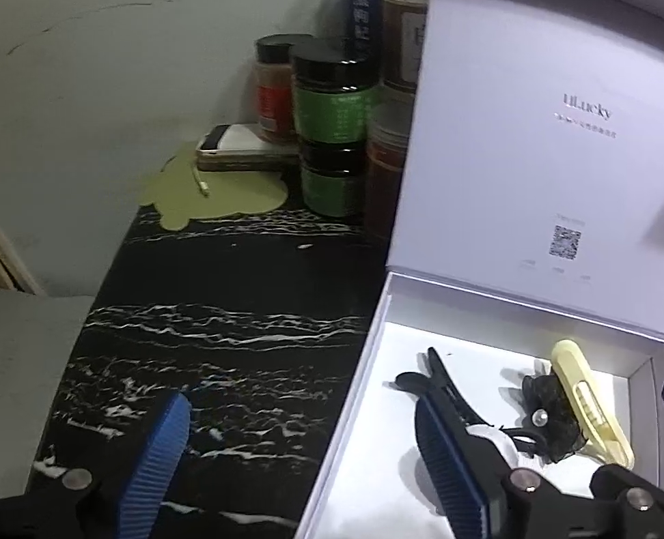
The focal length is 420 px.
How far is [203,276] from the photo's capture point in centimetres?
35.2

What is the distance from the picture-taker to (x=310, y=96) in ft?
1.012

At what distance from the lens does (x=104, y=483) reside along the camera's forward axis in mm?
68

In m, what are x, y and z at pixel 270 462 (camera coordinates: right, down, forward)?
(-0.038, 0.124, 0.247)

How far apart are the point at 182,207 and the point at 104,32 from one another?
9.52 inches

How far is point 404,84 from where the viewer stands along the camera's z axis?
1.040 feet

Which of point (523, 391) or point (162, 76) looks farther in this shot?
point (162, 76)

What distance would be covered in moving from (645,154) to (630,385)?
0.178 meters

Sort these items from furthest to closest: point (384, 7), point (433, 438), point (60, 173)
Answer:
point (60, 173)
point (384, 7)
point (433, 438)

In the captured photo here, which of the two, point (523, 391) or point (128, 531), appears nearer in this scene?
point (128, 531)

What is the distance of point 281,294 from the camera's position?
34.0 centimetres

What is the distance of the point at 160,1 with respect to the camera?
0.360m

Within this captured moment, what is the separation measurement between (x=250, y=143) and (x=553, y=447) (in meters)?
0.399

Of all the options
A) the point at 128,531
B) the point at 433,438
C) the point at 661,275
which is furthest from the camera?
the point at 661,275

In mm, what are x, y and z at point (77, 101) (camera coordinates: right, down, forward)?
(-329, -226, 446)

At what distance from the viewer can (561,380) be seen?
0.243 metres

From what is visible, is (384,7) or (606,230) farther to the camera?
(384,7)

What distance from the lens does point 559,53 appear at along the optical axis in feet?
0.706

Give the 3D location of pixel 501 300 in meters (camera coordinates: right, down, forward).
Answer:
(0.112, 0.020, 0.261)

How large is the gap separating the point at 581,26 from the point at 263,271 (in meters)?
0.316

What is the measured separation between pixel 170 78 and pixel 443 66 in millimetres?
337

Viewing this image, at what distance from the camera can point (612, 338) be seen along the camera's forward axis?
0.815 feet

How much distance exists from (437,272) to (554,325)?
9.3cm
